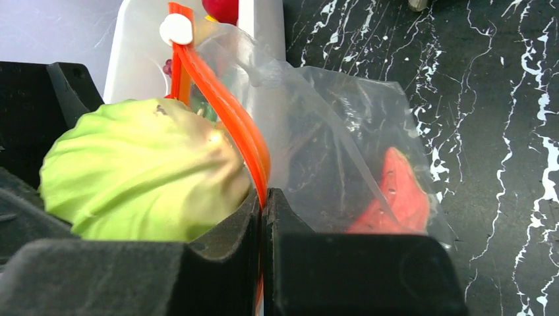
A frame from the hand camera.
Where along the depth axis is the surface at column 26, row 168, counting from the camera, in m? 0.169 metres
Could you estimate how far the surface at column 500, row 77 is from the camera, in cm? 31.3 centimetres
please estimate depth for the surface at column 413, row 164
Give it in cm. 34.0 centimetres
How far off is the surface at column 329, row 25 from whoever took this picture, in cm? 45.3 centimetres
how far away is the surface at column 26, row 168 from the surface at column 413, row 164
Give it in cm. 35.6 centimetres
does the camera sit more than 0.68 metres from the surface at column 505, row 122 No
